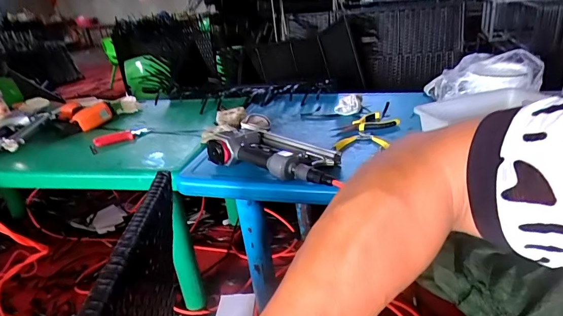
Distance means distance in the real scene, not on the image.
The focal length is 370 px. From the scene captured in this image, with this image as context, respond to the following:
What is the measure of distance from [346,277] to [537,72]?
0.88m

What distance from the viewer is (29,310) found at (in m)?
1.14

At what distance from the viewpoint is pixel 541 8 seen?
162.7 cm

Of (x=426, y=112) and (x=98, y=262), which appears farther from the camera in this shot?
(x=98, y=262)

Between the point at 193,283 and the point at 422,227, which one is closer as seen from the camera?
the point at 422,227

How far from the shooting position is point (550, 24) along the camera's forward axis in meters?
1.61

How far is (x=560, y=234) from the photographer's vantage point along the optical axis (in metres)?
0.20

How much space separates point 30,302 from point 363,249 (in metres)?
1.30

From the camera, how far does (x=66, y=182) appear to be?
0.85 metres

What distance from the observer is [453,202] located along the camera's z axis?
0.776 ft

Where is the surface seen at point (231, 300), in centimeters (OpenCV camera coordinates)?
(-14.3, 40.4, 106.3)

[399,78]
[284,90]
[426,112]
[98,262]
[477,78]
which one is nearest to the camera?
[426,112]

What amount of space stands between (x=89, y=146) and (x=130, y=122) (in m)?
0.23

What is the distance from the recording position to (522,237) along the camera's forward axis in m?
0.22

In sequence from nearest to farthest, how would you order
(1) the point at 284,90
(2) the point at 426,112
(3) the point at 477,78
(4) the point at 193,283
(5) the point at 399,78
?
(2) the point at 426,112 → (3) the point at 477,78 → (4) the point at 193,283 → (1) the point at 284,90 → (5) the point at 399,78

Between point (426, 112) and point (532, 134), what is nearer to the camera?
point (532, 134)

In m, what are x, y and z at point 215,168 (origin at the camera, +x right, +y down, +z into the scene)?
(-0.139, 0.022, 0.784)

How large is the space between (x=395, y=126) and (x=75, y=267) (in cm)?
117.3

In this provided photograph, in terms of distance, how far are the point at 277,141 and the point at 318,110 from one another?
26.9cm

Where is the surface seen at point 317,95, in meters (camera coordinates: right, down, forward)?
(0.111, -0.195, 1.165)

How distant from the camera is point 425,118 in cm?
78.2

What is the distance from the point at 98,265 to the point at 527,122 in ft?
4.46

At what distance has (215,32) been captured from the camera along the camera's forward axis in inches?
106.54
